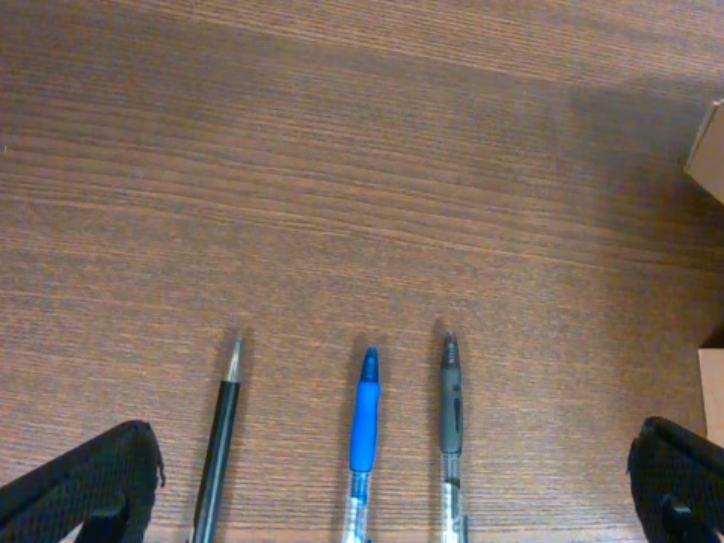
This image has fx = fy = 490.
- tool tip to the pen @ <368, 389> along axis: 11.3 cm
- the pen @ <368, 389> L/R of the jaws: Left
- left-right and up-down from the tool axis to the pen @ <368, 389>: 1.6 cm to the left; 7.9 cm down
